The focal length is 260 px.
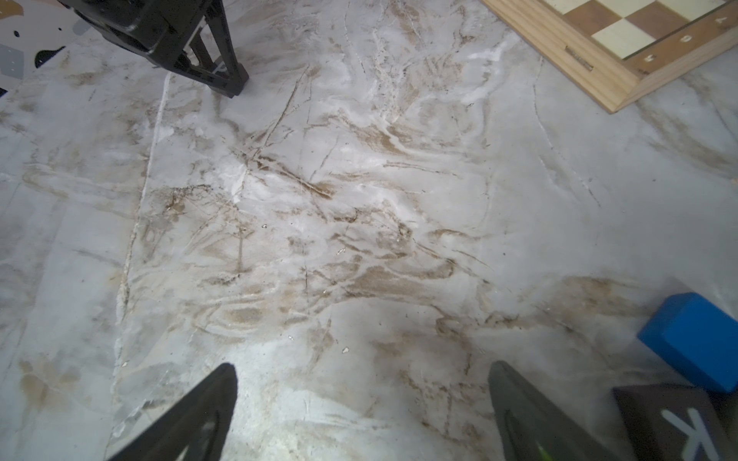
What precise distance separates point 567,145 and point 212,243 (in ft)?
0.88

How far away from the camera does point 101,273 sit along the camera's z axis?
20.8 centimetres

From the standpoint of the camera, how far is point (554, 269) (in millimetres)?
156

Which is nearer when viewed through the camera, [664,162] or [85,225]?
[664,162]

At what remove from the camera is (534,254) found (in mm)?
161

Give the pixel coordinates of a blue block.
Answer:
(695, 343)

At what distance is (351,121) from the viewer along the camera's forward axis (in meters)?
0.22

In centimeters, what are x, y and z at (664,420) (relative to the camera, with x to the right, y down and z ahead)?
(13.4, 7.9, 11.5)

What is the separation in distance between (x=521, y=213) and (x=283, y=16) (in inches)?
12.14

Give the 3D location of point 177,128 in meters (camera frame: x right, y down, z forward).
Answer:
(-0.181, -0.092, 0.253)

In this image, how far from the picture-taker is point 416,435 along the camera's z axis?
0.14m

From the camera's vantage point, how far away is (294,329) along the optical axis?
169 millimetres

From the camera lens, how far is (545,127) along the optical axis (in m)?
0.19

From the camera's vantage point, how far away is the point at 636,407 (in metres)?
0.12

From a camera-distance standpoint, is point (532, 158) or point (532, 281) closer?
point (532, 281)

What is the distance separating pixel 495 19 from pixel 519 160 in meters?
0.14

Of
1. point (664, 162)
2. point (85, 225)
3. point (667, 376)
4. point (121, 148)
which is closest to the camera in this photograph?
point (667, 376)

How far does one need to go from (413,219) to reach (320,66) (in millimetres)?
173
